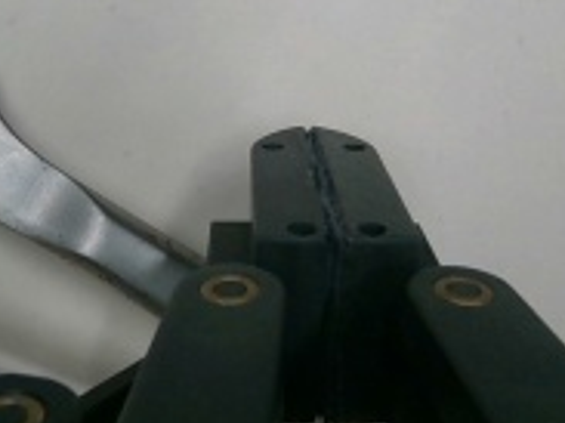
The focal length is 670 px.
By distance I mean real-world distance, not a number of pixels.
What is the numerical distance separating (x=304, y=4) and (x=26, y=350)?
72 millimetres

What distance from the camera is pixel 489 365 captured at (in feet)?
0.208

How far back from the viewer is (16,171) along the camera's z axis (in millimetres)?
103

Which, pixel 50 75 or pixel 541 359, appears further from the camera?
pixel 50 75

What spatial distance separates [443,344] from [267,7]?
70 mm

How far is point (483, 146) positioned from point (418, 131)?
1.2 centimetres

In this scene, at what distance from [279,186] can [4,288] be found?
0.046 m

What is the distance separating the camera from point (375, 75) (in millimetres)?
116

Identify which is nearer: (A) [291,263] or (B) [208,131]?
(A) [291,263]

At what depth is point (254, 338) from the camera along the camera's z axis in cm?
6.7

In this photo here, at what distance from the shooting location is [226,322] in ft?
0.229

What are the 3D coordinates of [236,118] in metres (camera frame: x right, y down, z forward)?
(-0.008, -0.015, 0.110)

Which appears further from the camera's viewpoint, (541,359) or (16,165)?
(16,165)

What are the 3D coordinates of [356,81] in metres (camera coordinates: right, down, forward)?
(0.013, -0.022, 0.115)

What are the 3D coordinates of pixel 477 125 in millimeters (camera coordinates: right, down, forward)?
(34, -15, 118)

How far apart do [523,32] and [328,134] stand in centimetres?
4.3

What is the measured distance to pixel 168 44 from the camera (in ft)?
0.362

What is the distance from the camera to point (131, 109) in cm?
10.8

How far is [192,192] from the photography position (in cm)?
10.7

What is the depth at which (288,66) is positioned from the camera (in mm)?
114
